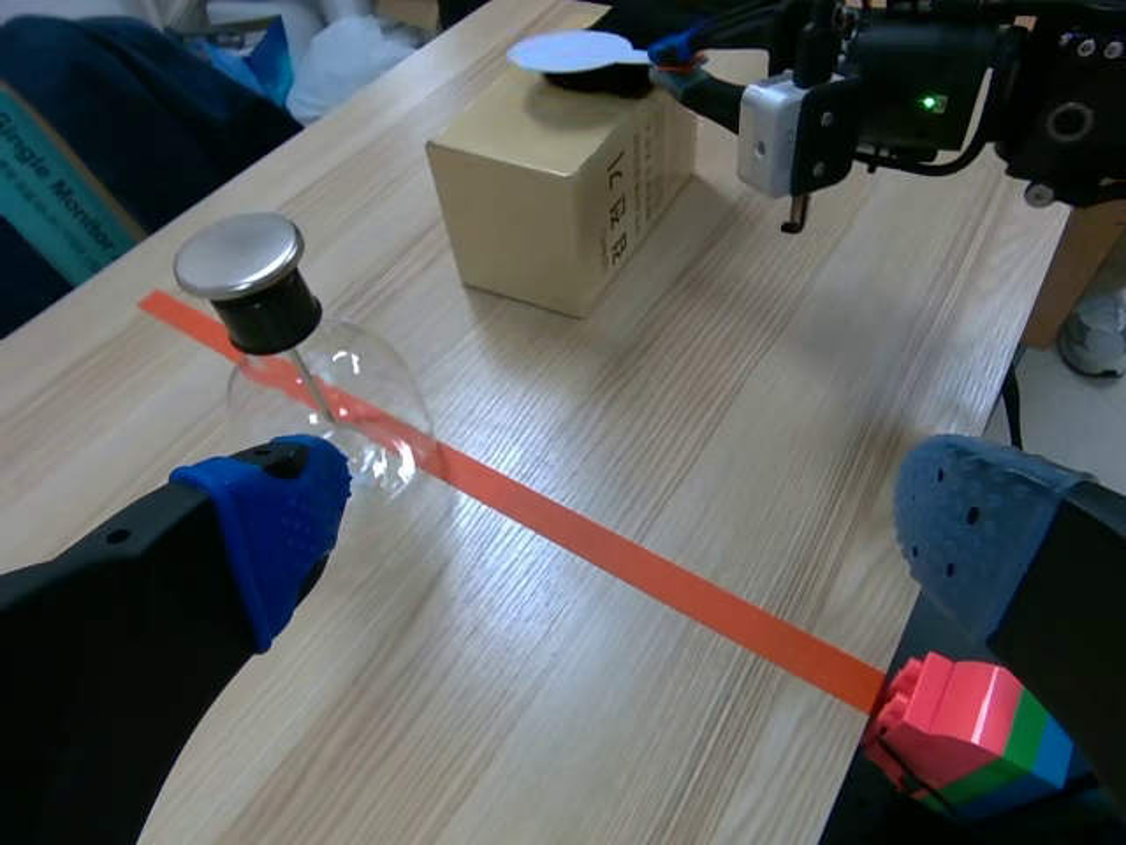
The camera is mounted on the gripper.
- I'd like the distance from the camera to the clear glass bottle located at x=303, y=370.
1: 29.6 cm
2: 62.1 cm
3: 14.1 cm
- 1
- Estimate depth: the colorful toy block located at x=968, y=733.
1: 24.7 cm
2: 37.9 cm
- 1
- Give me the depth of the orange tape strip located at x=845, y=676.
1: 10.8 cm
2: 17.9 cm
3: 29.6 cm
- 3
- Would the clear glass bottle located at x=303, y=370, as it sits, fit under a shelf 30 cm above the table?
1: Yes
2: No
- 1
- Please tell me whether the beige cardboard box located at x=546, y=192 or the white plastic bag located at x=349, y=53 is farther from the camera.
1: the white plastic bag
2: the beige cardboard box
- 1
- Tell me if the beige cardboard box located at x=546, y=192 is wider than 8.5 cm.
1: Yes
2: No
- 1
